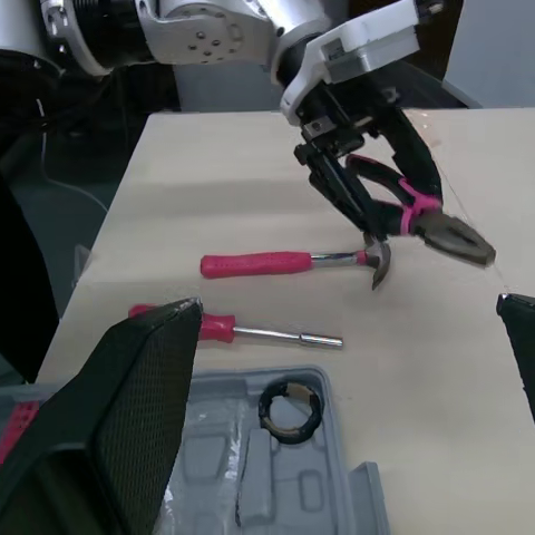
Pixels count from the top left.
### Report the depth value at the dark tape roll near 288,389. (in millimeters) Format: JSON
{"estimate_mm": 305}

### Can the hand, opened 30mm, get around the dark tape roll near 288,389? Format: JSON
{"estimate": false}

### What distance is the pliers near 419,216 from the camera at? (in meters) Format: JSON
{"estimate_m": 0.267}

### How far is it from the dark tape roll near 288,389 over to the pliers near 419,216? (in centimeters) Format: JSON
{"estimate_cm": 14.7}

